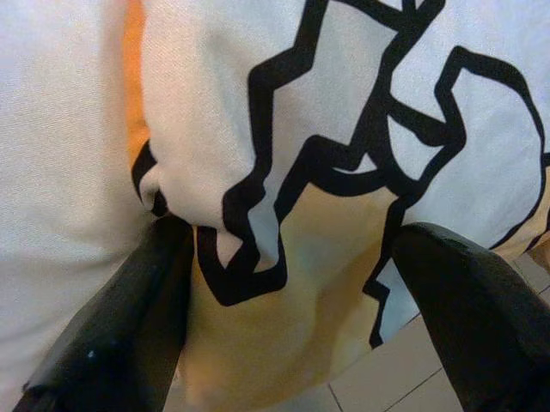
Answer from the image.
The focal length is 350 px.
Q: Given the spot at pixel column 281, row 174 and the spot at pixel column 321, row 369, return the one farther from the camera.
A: spot at pixel column 321, row 369
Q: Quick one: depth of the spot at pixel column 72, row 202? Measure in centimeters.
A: 8.1
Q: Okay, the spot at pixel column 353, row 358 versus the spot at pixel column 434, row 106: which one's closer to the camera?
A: spot at pixel column 434, row 106
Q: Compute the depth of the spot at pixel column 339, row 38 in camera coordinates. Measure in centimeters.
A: 7.7
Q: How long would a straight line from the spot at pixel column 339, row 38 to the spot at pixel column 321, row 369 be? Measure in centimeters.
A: 9.6
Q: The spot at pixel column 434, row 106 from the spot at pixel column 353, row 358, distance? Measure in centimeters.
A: 8.4
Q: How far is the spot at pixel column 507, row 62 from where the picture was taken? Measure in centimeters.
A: 10.3
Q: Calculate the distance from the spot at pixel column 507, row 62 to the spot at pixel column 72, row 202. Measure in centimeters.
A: 12.5
